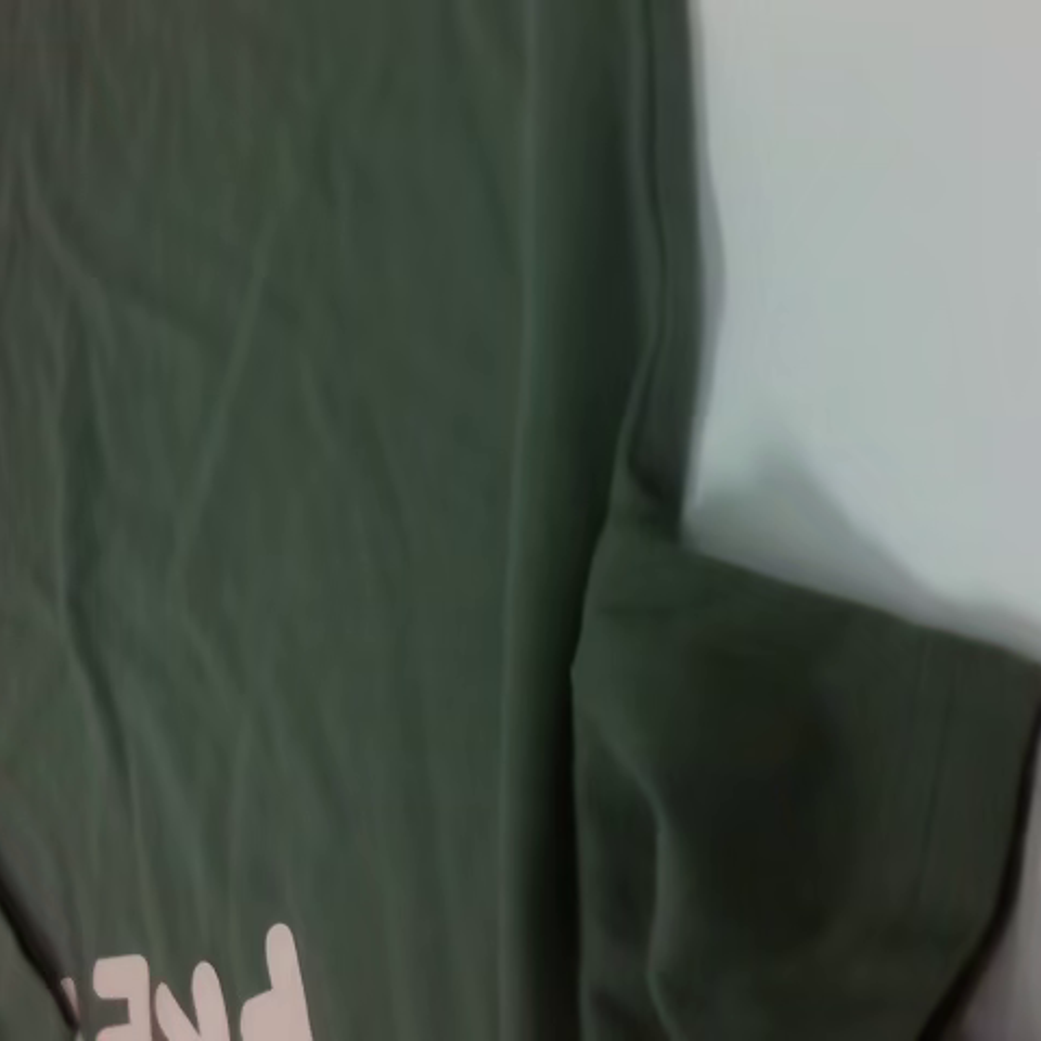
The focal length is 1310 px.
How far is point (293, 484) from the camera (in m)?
0.352
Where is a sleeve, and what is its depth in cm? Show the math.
Position in the image: (803, 760)
Edge pixels: (576, 776), (1015, 849)
Apparent span = √((1015 - 576)² + (849 - 776)²) = 445 px
True span ≈ 8.0 cm
Distance = focal length × true span / apparent span = 1310 × 8.0 / 445 = 23.6 cm
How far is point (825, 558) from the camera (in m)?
0.235
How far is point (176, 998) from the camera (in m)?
0.370
